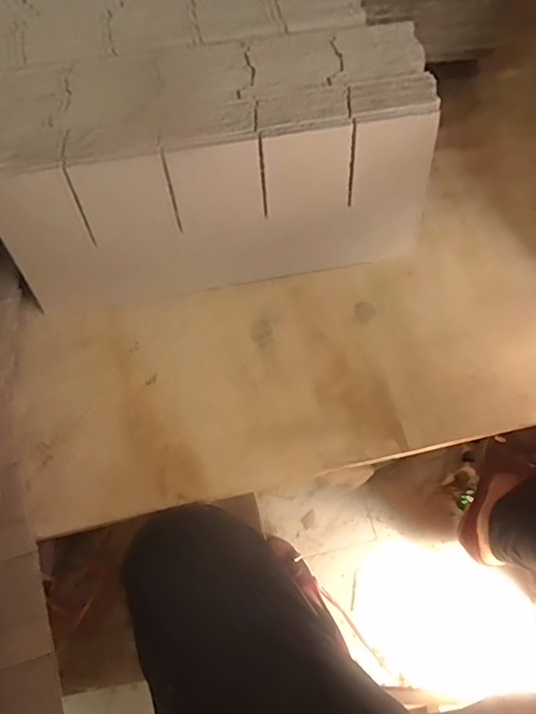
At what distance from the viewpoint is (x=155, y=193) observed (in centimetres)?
53.9

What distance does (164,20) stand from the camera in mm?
603

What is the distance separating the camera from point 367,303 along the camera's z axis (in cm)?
61.8

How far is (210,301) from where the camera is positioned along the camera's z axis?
0.625 meters

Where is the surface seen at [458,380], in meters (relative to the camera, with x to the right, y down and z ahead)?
(0.214, 0.028, 0.567)

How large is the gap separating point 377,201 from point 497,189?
218mm

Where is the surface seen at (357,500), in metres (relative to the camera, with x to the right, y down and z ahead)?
(0.150, 0.242, 0.829)

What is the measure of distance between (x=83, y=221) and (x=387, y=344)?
0.357 m

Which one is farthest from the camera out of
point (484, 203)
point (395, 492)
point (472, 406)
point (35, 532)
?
point (395, 492)

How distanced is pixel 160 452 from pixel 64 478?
103 millimetres

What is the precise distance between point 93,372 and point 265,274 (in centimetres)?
23.2

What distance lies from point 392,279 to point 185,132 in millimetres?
289

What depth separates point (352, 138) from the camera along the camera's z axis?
0.533 meters

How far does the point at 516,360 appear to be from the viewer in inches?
22.61

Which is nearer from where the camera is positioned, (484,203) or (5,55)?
(5,55)

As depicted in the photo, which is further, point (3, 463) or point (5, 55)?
point (5, 55)

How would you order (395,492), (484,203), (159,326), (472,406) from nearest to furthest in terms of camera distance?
1. (472,406)
2. (159,326)
3. (484,203)
4. (395,492)

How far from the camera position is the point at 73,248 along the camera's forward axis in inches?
22.31

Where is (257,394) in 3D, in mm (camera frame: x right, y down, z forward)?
(-11, 43, 567)

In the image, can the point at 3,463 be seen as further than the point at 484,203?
No

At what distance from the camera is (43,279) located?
1.926 ft

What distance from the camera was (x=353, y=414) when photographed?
1.818 ft

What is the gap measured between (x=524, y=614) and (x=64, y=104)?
914 millimetres
